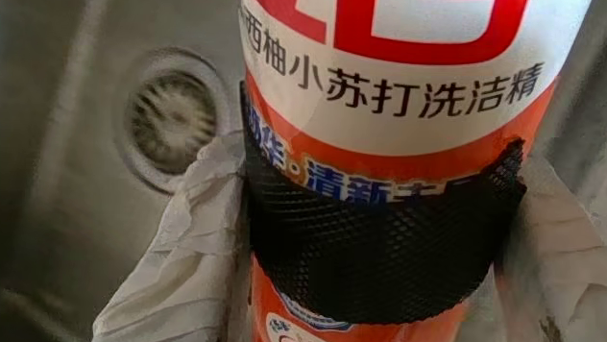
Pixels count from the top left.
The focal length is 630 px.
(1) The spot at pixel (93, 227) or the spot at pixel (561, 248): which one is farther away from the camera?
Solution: The spot at pixel (93, 227).
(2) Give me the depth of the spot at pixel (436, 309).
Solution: 11.6 cm.
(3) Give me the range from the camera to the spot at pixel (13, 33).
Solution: 46.3 cm.
